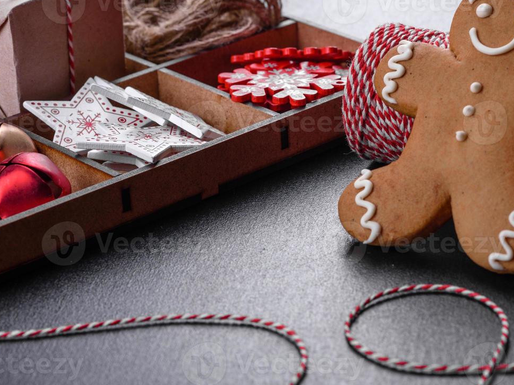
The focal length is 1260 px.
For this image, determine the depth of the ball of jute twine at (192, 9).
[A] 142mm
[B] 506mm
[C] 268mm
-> B
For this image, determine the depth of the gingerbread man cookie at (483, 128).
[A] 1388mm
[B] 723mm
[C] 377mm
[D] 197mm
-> C
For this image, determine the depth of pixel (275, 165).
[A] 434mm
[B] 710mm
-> A
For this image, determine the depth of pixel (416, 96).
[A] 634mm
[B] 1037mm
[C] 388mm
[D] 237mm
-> C
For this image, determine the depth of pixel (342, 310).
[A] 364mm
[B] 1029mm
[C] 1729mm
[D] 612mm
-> A
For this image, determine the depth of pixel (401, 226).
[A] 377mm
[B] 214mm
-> A
